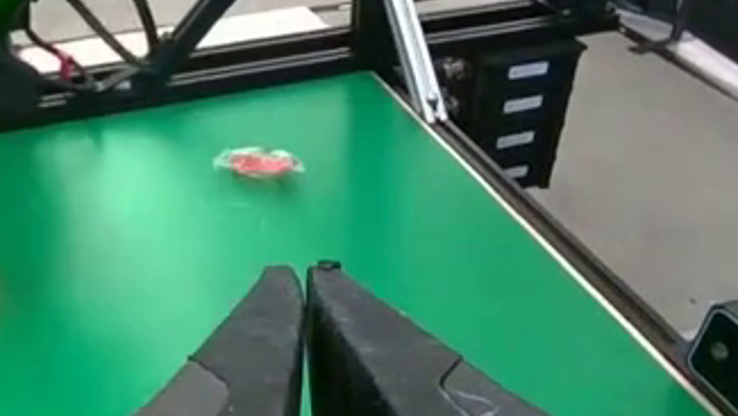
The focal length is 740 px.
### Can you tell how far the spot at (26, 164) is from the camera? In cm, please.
about 54.9cm

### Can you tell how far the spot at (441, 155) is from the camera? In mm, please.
about 601mm

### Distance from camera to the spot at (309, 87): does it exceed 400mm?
yes

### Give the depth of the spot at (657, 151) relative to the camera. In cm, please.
about 218.5cm

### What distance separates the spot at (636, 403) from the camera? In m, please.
about 0.417m

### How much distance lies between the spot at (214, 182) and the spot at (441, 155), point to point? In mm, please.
about 181mm

